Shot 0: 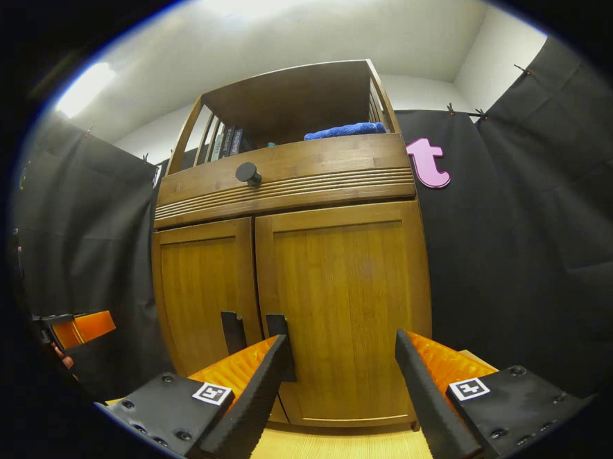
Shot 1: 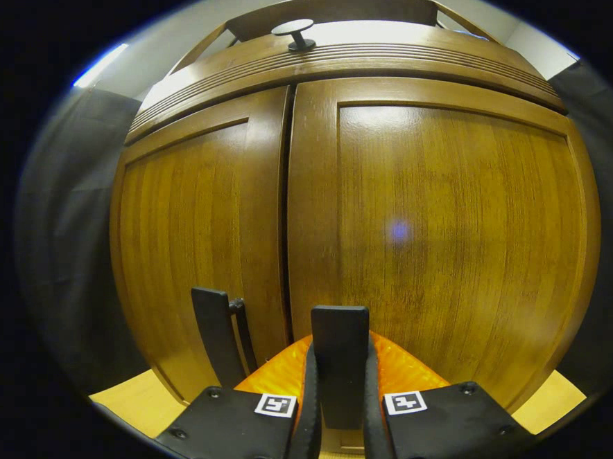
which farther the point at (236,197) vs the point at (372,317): The point at (236,197).
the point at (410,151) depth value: 12.3cm.
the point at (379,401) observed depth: 5.4cm.
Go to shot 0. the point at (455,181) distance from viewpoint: 83.2cm.
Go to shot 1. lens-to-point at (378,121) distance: 12.9cm.
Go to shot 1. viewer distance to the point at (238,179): 16.1cm.
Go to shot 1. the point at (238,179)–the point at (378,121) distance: 11.2cm.
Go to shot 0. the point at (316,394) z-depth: 30.0cm.
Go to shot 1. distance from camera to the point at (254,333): 15.2cm.
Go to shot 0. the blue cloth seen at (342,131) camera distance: 43.4cm.
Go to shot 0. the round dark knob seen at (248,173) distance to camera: 37.8cm.
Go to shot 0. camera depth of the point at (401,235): 32.0cm.
